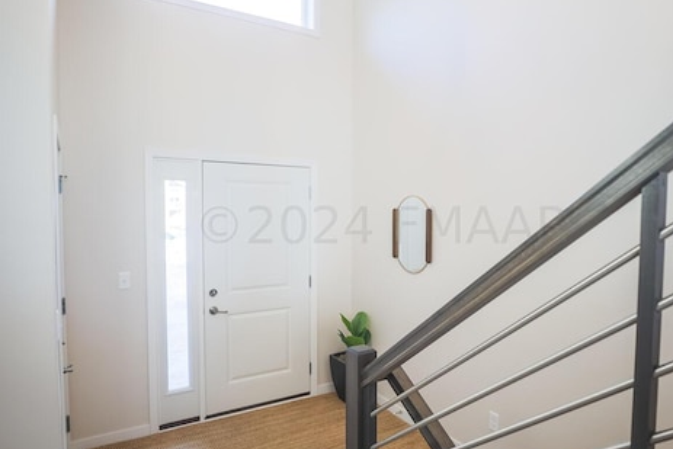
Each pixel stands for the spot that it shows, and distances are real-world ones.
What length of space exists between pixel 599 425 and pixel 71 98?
374cm

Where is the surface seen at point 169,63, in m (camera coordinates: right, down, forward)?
(-1.22, -1.20, 3.48)

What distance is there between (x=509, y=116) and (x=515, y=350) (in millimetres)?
1389

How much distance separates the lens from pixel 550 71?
235cm

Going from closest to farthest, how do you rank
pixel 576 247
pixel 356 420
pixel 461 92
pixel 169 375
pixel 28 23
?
pixel 356 420
pixel 28 23
pixel 576 247
pixel 461 92
pixel 169 375

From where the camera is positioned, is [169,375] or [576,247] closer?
[576,247]

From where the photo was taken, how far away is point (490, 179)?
2.72 metres

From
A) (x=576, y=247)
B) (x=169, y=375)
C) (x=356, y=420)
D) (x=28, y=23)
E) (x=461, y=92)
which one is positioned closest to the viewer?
(x=356, y=420)

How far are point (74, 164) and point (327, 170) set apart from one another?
188 centimetres

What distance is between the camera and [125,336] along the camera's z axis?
11.2 ft

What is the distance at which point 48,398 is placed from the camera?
1.82m

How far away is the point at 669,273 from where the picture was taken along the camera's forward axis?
6.00 ft

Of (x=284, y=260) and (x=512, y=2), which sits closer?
(x=512, y=2)

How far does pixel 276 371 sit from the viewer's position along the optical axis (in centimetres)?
394

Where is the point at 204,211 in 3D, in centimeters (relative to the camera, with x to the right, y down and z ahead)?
(-101, -10, 362)

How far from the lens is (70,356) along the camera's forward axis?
3268mm

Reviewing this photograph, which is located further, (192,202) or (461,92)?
(192,202)

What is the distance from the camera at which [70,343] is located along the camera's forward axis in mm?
3259

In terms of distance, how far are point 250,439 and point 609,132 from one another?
10.0 ft

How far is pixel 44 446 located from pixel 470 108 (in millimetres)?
2748

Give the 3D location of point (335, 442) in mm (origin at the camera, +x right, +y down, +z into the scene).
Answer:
(4, 1538, 3190)

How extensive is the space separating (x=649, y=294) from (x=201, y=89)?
3.49 metres

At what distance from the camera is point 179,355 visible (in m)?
3.61
